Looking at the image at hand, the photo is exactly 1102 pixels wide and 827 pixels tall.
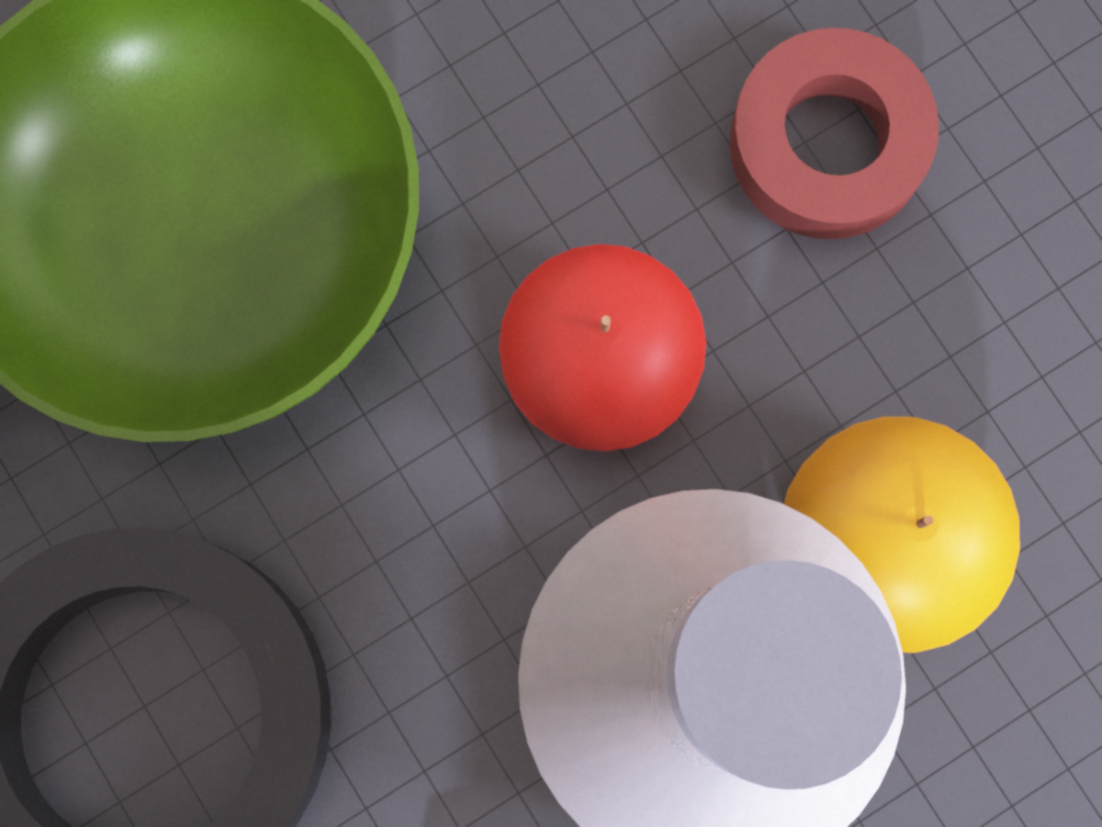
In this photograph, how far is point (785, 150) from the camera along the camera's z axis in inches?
21.14

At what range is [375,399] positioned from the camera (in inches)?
21.43

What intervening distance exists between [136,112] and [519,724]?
0.22 meters

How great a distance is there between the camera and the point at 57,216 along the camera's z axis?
548 mm

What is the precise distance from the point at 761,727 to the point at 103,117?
38.4 cm

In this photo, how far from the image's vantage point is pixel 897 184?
53.5cm

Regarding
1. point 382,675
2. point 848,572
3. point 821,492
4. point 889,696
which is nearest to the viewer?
point 889,696

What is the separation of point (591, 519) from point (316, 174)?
137mm

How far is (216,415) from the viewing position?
52.0 cm

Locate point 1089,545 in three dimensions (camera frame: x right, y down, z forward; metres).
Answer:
(0.164, 0.040, 0.537)

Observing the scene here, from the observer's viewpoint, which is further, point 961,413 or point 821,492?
point 961,413

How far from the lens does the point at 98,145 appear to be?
0.55 meters

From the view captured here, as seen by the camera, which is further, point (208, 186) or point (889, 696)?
point (208, 186)

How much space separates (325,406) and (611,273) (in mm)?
105

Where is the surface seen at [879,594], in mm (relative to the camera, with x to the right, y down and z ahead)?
(64, 36, 347)

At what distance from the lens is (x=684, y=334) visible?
19.66 inches

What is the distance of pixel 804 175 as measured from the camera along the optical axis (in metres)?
0.54
